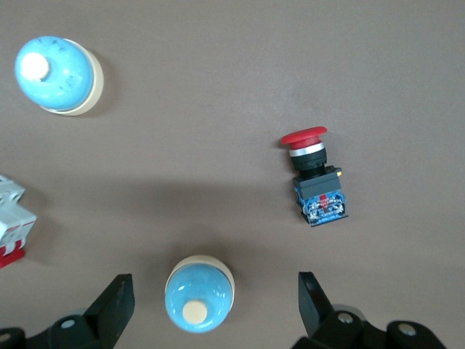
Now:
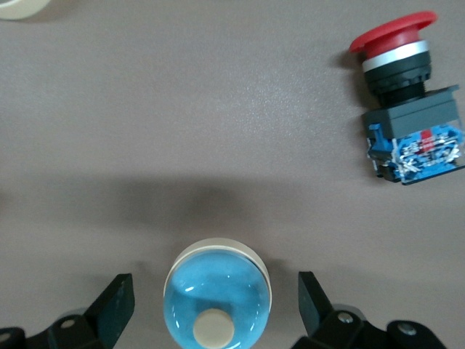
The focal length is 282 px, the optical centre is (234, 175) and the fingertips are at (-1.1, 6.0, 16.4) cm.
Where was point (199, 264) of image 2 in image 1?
[188, 272]
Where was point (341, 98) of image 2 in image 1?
[279, 167]
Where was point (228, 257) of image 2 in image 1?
[206, 268]
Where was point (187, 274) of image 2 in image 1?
[180, 278]
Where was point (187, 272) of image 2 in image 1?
[180, 277]
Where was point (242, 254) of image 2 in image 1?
[215, 267]
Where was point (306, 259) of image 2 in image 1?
[258, 269]
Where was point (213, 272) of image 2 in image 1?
[196, 278]
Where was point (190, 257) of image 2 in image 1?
[183, 267]
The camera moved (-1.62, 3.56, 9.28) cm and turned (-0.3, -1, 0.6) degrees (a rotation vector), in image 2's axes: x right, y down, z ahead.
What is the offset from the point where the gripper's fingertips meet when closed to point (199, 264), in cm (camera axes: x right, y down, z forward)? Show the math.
Same point in image 1: (188, 272)
Lens distortion: small
Corrected for the turn = (188, 272) rotated by (0.3, 1, -0.6) degrees = (194, 271)
Disparity in y = 271 − 264 = 7 px, too small to triangulate
Estimated depth ≈ 14.5 cm
Right of the camera = (x − centre x) × depth / focal length = (199 − 234) × 14.5 / 282 = -1.8 cm
Down from the camera = (y − centre y) × depth / focal length = (264 − 175) × 14.5 / 282 = 4.6 cm
From the fingertips = (right, down, depth) − fingertips = (-1.8, 4.6, 14.5) − (-1.1, 6.0, 16.4) = (-0.7, -1.4, -1.9) cm
Is that point where the fingertips would close? maybe
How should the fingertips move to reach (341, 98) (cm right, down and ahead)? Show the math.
Same point in image 1: (279, 167)
Lens distortion: small
Corrected for the turn = (279, 167) rotated by (0.3, 1, -0.6) degrees = (284, 165)
Disparity in y = 165 − 98 = 67 px
Pixels from centre = 165 − 175 = -10 px
Depth = (focal length × move down − pixels from centre × move ahead) / disparity = (282 × 3.56 − (-10) × 9.28) / 67 = (1003.92 − (-92.8)) / 67 = 1096.72 / 67 = 16.4 cm
Right of the camera = (x − centre x) × depth / focal length = (341 − 234) × 16.4 / 282 = 6.2 cm
Down from the camera = (y − centre y) × depth / focal length = (98 − 175) × 16.4 / 282 = -4.5 cm
From the fingertips = (right, down, depth) − fingertips = (6.2, -4.5, 16.4) − (-1.1, 6.0, 16.4) = (7.3, -10.5, 0.0) cm
Is that point where the fingertips would close? no
